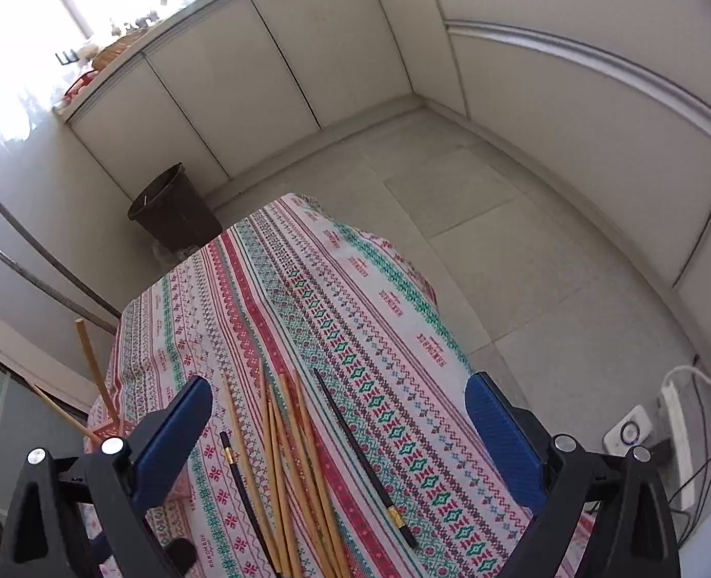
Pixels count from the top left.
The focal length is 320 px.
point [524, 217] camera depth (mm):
660
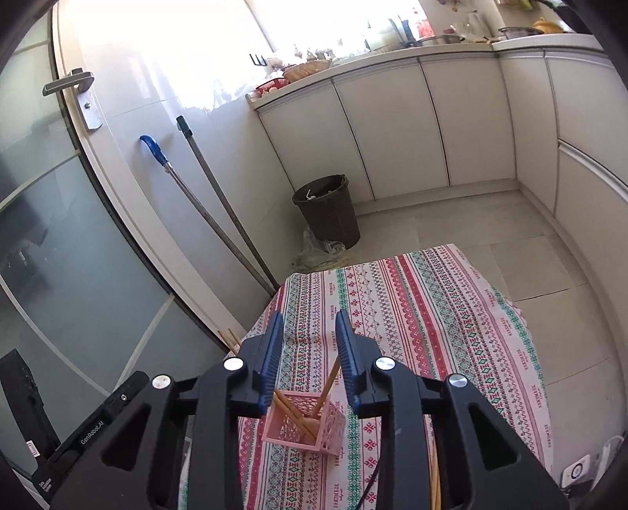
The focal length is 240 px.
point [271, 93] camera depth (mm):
933
